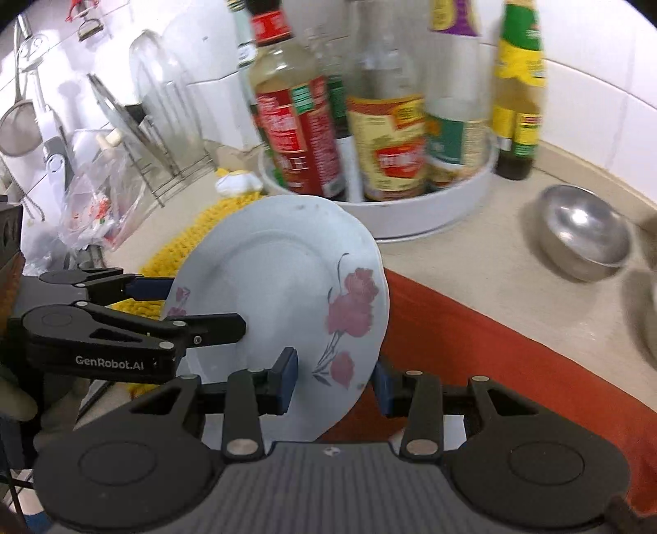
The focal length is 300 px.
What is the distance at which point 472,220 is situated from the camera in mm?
308

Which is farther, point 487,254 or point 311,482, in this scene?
point 487,254

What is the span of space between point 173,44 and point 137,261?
0.331 m

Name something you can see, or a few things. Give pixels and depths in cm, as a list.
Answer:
- lid rack (164, 164): 41.6 cm
- white round tray (451, 214): 28.2 cm
- plastic bag (95, 205): 38.2 cm
- plate (279, 287): 17.3 cm
- red cloth (472, 336): 22.9 cm

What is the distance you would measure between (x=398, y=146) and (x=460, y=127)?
0.212 feet

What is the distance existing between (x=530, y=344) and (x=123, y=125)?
539mm

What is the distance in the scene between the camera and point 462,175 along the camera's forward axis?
265 mm

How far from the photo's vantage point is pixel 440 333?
0.779 feet

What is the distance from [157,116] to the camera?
38.7cm

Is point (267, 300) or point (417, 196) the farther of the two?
point (417, 196)

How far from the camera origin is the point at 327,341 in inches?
5.68

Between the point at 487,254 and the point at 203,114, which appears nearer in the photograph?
the point at 487,254

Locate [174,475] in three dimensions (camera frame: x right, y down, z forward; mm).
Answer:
(-29, 35, 43)

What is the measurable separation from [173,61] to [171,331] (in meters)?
0.412

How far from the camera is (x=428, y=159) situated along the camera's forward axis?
272 mm

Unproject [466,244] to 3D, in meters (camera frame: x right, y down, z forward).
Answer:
(0.139, -0.041, 0.291)

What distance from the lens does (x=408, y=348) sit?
23.6 centimetres

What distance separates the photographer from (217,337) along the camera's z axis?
166 millimetres
